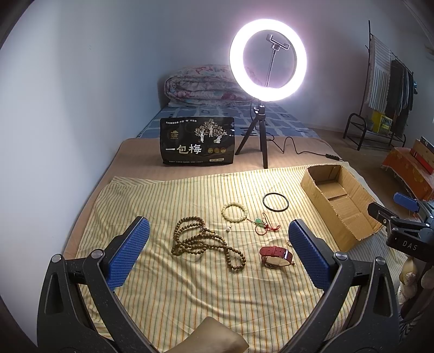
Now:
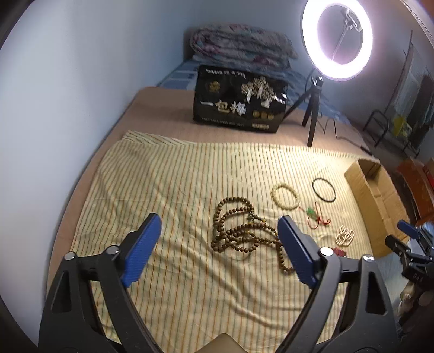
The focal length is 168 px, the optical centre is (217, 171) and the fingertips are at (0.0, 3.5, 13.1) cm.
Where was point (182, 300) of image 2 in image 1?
[150, 291]
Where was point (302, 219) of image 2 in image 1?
[250, 228]
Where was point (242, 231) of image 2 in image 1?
[195, 240]
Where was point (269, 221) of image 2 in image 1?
[218, 232]
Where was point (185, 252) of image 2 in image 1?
[152, 256]
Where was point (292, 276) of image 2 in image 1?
[240, 273]
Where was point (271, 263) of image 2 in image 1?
[219, 263]
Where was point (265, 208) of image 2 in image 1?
[215, 223]
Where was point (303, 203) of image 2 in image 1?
[251, 215]
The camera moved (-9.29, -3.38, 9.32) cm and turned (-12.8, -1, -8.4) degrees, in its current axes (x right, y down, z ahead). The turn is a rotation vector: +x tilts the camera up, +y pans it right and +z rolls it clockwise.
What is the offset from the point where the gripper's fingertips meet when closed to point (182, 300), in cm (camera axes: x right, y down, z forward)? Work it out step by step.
Match in image 1: (150, 291)
Lens distortion: significant, but it mostly cancels in the depth
Without the rotation = (150, 291) rotated by (12.8, 1, 8.4) degrees = (148, 232)
Disparity in y = 232 − 300 = -68 px
Pixels from centre = 232 − 171 = 61 px
Depth = (focal length × move down − pixels from centre × move ahead) ÷ disparity = (168 × (-3.38) − 61 × 9.32) ÷ (-68) = (-567.84 − 568.52) ÷ (-68) = -1136.36 ÷ (-68) = 16.7 cm
Right of the camera ≈ -4.6 cm
Down from the camera ≈ 16.9 cm
From the fingertips = (right, down, depth) − fingertips = (-4.6, 16.9, 16.7) − (0.0, 3.5, 13.1) = (-4.6, 13.4, 3.6) cm
Between the fingers? no
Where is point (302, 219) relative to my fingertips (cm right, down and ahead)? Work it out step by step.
Match in image 1: (250, 228)
Lens distortion: too large to triangulate
Depth by eye ≈ 27.0 cm
Right of the camera ≈ 15.8 cm
Down from the camera ≈ 8.9 cm
From the fingertips = (right, down, depth) − fingertips = (15.8, 8.9, 27.0) − (0.0, 3.5, 13.1) = (15.8, 5.4, 13.9) cm
Between the fingers? no
